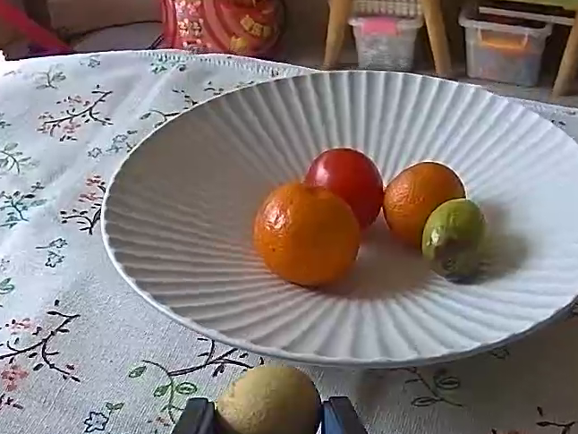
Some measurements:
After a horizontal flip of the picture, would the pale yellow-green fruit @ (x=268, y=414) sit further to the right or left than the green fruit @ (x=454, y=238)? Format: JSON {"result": "right"}
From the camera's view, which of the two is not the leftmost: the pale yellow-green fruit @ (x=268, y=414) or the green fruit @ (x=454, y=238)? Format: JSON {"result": "the green fruit"}
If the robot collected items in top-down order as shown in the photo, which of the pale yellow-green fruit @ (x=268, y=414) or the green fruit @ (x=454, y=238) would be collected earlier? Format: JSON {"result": "the green fruit"}
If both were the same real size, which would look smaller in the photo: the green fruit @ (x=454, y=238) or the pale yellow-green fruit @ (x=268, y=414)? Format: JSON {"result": "the green fruit"}
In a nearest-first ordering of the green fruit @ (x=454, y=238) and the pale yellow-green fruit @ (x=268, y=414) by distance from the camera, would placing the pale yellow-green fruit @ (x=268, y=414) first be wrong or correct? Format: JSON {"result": "correct"}
